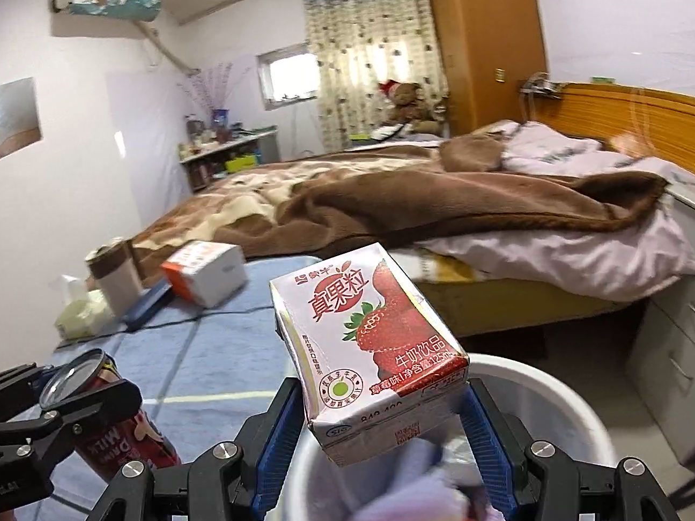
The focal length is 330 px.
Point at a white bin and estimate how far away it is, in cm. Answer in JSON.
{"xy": [564, 393], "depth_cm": 23.3}
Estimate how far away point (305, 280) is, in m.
0.124
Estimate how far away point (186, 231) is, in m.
0.899
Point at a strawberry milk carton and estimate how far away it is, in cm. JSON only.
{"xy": [371, 340], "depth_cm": 10.4}
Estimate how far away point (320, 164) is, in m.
1.476
